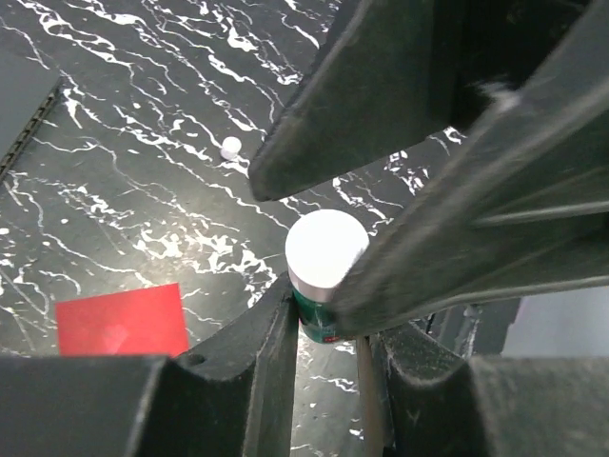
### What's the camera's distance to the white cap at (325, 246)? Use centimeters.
That's 9.6 centimeters.

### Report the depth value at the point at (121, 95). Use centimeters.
48.4 centimeters or so.

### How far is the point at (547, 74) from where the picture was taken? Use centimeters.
It's about 6.8 centimeters away.

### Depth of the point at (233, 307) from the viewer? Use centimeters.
Depth: 44.8 centimeters.

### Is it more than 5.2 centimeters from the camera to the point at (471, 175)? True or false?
true

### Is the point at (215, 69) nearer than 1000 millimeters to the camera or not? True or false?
true

